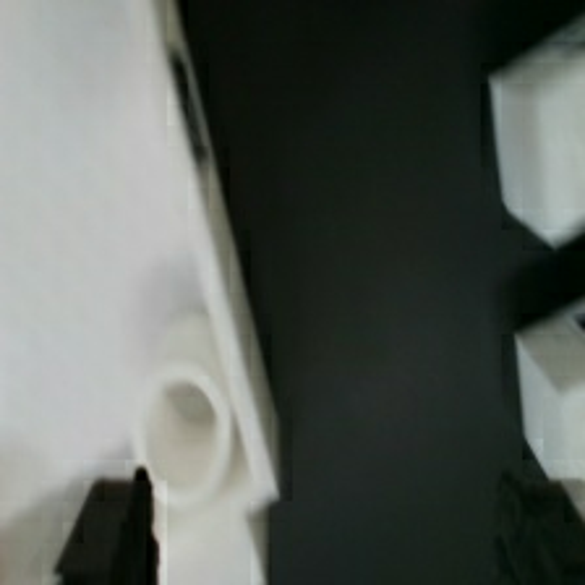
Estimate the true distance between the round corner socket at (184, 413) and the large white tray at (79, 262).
Just about 5.1 cm.
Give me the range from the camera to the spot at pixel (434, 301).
The depth is 16.8 cm.
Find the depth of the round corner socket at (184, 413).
Close to 15.3 cm.
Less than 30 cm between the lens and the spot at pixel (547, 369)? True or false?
True
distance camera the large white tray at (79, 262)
Roughly 15.5 cm from the viewpoint.
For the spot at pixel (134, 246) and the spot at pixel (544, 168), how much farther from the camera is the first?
The spot at pixel (134, 246) is 2.3 cm farther back.
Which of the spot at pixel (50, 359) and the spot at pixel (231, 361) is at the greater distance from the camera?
The spot at pixel (50, 359) is the more distant one.
